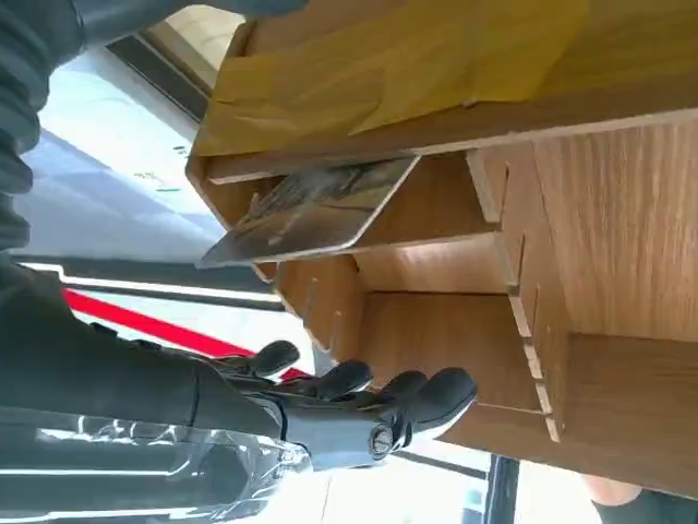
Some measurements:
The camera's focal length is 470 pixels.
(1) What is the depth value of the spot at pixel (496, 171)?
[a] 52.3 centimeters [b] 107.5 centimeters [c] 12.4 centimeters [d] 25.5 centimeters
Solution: [c] 12.4 centimeters
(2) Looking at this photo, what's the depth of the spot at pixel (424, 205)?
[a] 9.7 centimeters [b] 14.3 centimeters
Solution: [b] 14.3 centimeters
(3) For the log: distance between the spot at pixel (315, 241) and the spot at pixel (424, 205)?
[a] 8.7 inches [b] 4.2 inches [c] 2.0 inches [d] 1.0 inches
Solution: [c] 2.0 inches
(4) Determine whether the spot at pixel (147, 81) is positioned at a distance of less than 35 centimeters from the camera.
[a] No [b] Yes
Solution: [b] Yes
